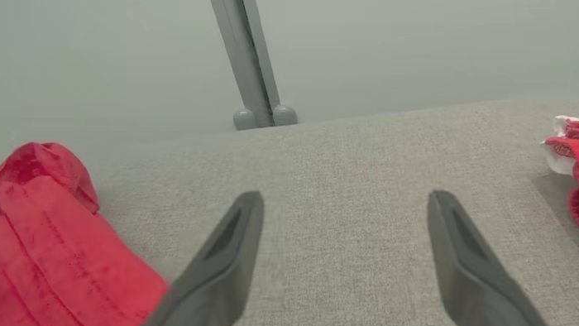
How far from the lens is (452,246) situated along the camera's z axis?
0.267 ft

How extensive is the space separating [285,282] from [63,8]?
0.642 m

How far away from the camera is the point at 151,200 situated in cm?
31.5

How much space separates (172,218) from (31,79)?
0.612m

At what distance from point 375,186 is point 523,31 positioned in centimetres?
49.1

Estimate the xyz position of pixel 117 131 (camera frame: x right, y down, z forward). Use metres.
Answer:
(-0.316, -0.057, 0.794)

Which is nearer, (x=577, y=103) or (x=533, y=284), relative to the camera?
(x=533, y=284)

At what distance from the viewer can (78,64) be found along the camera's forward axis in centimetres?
72.2

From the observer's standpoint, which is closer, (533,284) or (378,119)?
(533,284)

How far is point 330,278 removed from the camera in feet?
0.703

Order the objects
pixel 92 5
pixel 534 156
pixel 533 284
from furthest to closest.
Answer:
pixel 92 5 → pixel 534 156 → pixel 533 284

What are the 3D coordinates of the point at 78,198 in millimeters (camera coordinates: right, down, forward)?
(-139, 23, 285)

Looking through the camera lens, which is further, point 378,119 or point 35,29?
point 35,29

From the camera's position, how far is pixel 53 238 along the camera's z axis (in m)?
0.220

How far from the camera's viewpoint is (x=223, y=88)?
719mm

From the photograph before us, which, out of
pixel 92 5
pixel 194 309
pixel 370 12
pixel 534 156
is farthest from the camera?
pixel 92 5

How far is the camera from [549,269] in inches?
7.50

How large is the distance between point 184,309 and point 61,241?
176 mm

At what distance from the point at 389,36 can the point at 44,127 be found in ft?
2.122

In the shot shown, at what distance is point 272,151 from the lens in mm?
349

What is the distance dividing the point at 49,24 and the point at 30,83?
126 millimetres

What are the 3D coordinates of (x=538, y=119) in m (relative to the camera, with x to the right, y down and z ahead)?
(0.207, -0.036, 0.318)

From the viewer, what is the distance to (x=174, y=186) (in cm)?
32.7
